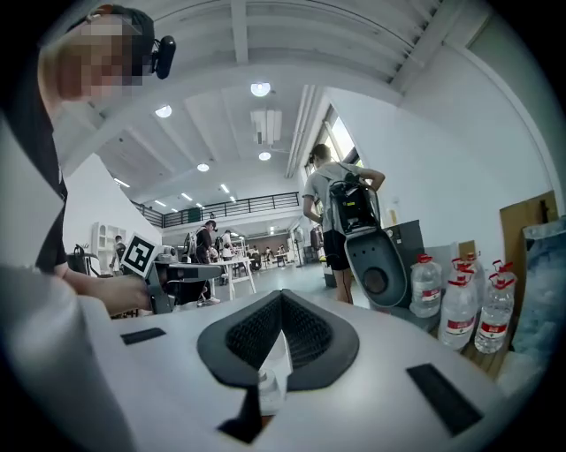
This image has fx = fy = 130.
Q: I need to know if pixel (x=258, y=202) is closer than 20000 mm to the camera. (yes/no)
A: Yes
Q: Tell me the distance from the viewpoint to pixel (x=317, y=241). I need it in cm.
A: 469.8 cm or so.
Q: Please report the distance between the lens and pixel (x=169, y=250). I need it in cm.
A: Around 24.0 cm.
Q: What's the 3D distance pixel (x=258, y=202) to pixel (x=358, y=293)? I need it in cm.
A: About 608.8 cm, straight-line.
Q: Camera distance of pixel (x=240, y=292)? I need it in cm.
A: Looks like 283.1 cm.
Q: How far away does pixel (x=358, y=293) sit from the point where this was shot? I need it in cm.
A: 164.8 cm.
